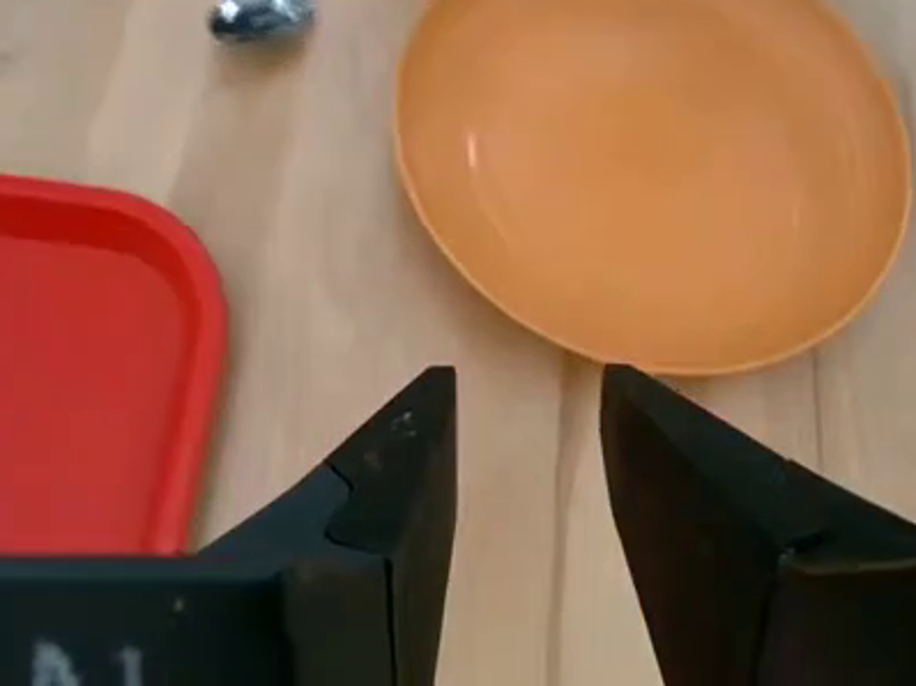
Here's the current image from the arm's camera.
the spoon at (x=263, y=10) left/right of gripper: left
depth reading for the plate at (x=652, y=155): 38.9 centimeters
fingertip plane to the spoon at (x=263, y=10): 29.9 centimeters
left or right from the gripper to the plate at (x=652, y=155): right
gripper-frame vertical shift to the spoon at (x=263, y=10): 5.5 centimeters up
